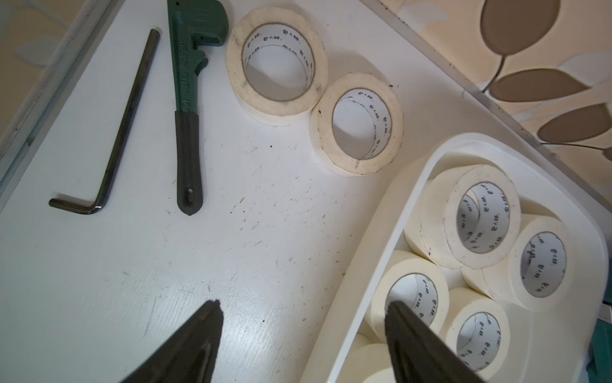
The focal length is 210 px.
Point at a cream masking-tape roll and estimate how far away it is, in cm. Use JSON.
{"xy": [271, 26], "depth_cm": 23.6}
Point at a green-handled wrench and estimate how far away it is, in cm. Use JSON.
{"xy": [198, 23], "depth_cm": 22.9}
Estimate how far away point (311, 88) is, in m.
0.24
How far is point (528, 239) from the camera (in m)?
0.27
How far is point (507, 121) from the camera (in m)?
0.38
